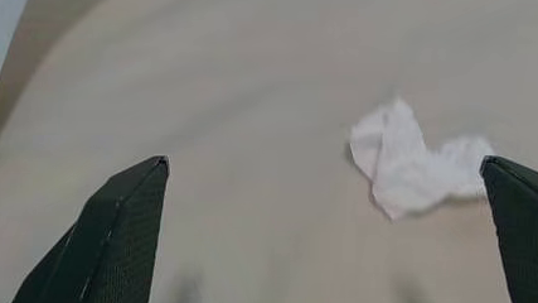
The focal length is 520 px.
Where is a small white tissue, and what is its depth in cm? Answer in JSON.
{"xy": [413, 177], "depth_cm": 21.4}
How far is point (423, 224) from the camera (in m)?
0.205
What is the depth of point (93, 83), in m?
0.303
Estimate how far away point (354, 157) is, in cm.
23.3
